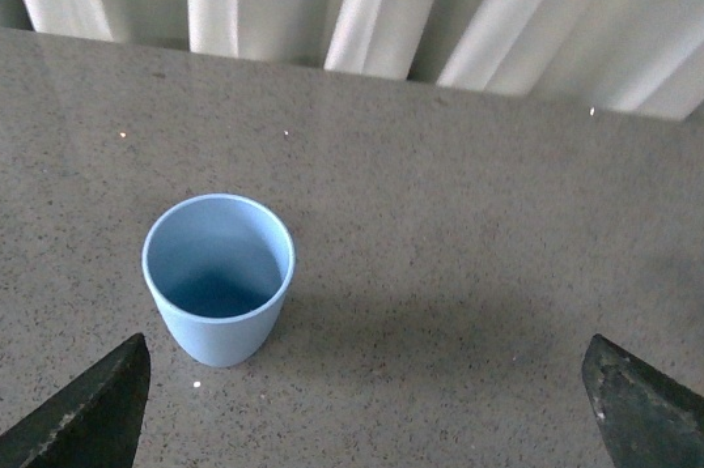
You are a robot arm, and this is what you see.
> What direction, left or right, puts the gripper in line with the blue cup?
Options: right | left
left
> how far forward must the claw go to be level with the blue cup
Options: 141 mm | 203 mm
203 mm
